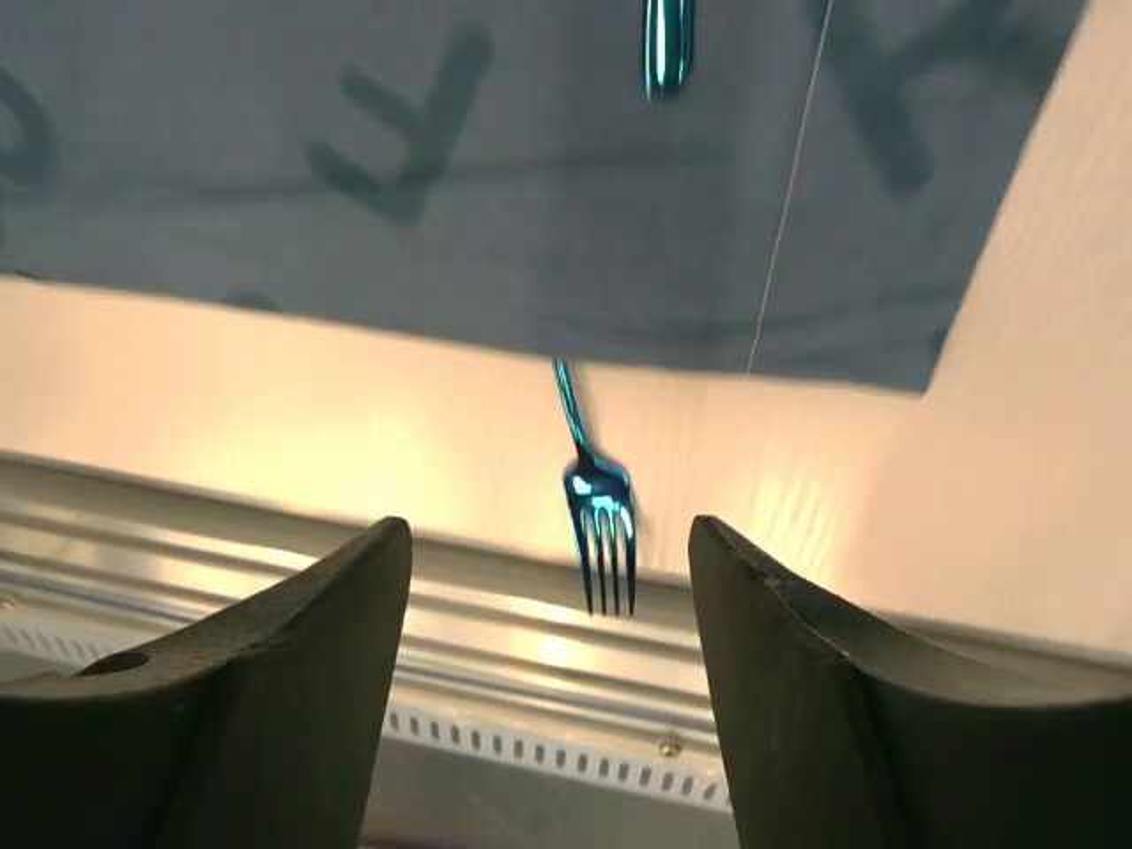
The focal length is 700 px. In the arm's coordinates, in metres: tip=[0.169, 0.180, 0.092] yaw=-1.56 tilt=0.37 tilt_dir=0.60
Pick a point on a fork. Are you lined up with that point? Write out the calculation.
Fork: at (598, 490)
Going straight down, the gripper lands at: (606, 357)
Offset right in the image ≈ -0.001 m
Offset up in the image ≈ -0.055 m
Image right, in the arm's axes = (cos(yaw), sin(yaw)) = (cos(-1.56), sin(-1.56)) = (0.011, -1.000)
Image up, in the arm's axes = (-sin(yaw), cos(yaw)) = (1.000, 0.011)
Move = offset right × image right + offset up × image up = -0.001 × (0.011, -1.000) + (-0.055) × (1.000, 0.011) = (-0.055, 0.000) m
New position = tip + move = (0.169, 0.180) + (-0.055, 0.000) = (0.114, 0.180) m
Distance to move = √((-0.055)² + 0.000²) = 0.055 m
Lined up (within 0.02 m)? 0.055 ≥ 0.02, so no
